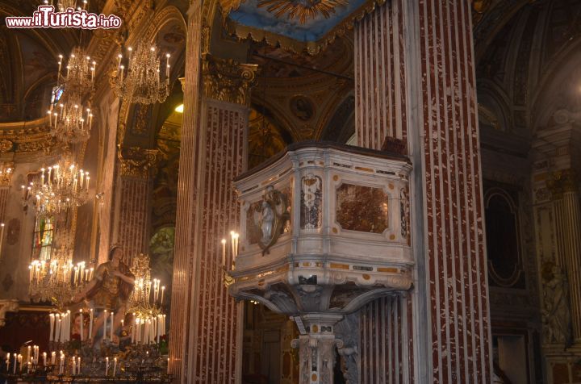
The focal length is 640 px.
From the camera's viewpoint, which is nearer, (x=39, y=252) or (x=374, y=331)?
(x=374, y=331)

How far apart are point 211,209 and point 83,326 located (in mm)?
3457

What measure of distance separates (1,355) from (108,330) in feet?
11.9

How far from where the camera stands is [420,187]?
6098 mm

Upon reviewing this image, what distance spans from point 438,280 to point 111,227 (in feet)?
37.4

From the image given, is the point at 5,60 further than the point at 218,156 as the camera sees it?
Yes

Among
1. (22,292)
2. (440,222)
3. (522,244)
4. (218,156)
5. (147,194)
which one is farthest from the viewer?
(22,292)

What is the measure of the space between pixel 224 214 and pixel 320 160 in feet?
16.6

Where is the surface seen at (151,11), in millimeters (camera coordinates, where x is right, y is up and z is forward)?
(-3116, 4037, 14367)

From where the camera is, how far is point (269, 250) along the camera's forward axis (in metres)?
5.98

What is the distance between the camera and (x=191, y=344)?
381 inches

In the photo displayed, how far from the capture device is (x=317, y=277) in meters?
5.38

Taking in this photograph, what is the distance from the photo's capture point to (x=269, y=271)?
5836mm

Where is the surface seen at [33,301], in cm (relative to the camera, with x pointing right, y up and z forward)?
(-807, -343, 2016)

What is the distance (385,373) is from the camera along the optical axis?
6.07m

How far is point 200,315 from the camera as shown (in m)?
9.88

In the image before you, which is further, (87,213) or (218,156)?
(87,213)

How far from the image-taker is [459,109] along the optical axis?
652 cm

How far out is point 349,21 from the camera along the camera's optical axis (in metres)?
7.55

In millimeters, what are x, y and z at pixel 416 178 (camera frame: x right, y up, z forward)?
(1209, 127, 6145)

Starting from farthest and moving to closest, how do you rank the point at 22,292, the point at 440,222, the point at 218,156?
the point at 22,292 > the point at 218,156 > the point at 440,222

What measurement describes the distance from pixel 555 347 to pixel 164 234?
1354 cm

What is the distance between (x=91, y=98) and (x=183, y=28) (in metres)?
6.57
